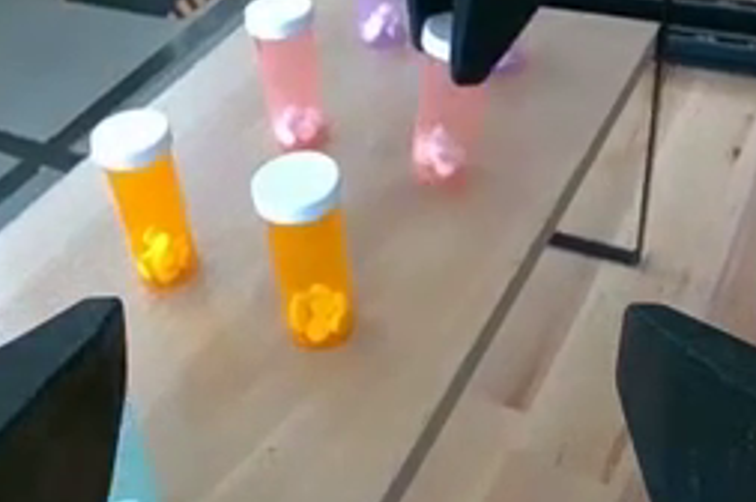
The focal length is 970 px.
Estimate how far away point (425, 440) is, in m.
0.286
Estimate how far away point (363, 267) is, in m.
0.342
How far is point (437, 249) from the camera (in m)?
0.344
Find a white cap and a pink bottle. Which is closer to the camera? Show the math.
White cap: pixel (294, 183), depth ≈ 28.5 cm
Pink bottle: pixel (282, 10), depth ≈ 38.4 cm
Comparison: 28.5 < 38.4
Answer: white cap
